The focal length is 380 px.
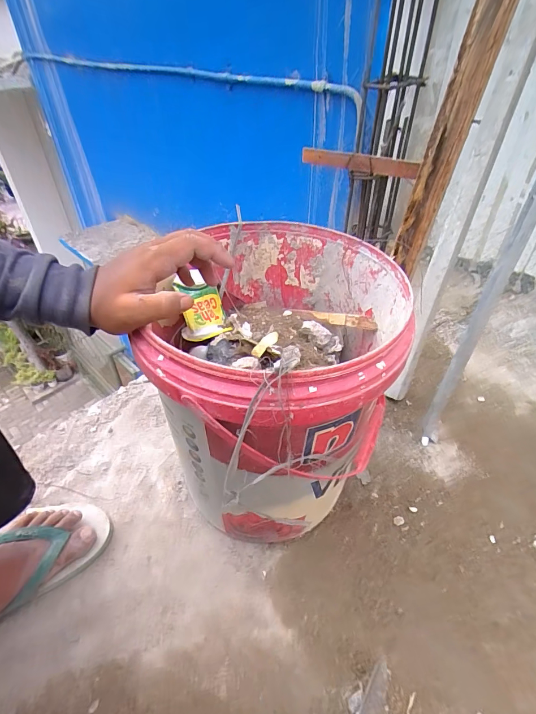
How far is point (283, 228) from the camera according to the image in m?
0.53

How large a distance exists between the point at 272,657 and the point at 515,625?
1.032ft

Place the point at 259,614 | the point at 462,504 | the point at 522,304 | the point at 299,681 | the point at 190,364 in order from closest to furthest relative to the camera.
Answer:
1. the point at 190,364
2. the point at 299,681
3. the point at 259,614
4. the point at 462,504
5. the point at 522,304

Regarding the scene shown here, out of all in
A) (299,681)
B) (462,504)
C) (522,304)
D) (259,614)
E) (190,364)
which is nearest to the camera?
(190,364)

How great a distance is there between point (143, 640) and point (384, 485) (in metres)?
0.41

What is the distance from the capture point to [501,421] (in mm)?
727

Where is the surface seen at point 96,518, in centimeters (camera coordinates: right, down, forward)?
(-25.3, 23.9, 55.6)

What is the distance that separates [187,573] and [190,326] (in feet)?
1.15

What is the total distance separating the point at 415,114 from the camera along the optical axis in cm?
90.2

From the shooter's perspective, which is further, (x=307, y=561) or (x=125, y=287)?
(x=307, y=561)

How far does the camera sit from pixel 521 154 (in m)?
0.81

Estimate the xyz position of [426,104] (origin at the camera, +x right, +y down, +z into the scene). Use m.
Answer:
(0.374, -0.597, 0.887)

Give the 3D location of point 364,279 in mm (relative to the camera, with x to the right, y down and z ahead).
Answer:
(128, -102, 497)

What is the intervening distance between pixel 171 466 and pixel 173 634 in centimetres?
24.1

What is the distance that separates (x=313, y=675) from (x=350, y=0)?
1.45m

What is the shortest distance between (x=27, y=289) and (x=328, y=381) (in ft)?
0.90

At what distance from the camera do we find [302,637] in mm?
478

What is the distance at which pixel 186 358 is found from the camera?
1.039ft

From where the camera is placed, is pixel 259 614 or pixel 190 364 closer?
pixel 190 364

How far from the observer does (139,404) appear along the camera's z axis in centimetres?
74.5

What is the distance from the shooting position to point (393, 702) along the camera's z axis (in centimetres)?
42.6

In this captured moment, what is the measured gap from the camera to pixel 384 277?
46.2 cm

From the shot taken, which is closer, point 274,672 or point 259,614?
point 274,672
